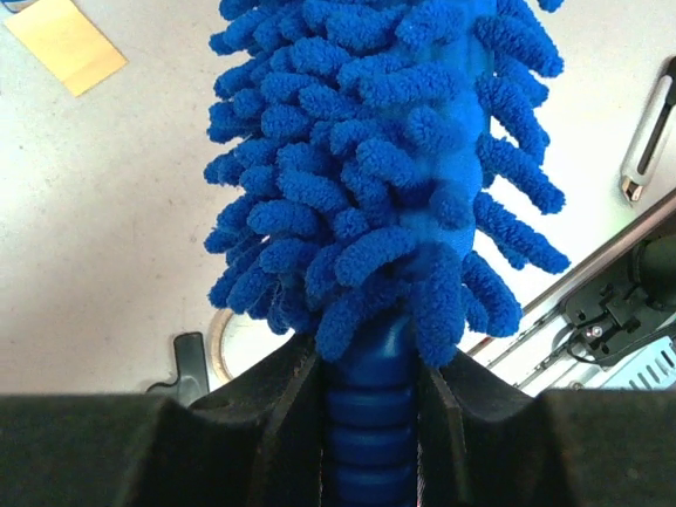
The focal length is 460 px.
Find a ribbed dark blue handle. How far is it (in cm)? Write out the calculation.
Pixel: (370, 394)
Edges: (326, 428), (415, 428)
Span in the image = 415 - 326 = 89 px
Physical span ≈ 2.1 cm
Depth = focal length · physical span / span in the image = 460 · 2.1 / 89 = 10.9 cm
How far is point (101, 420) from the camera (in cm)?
3.3
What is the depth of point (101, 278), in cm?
35.3
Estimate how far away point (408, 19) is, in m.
0.092
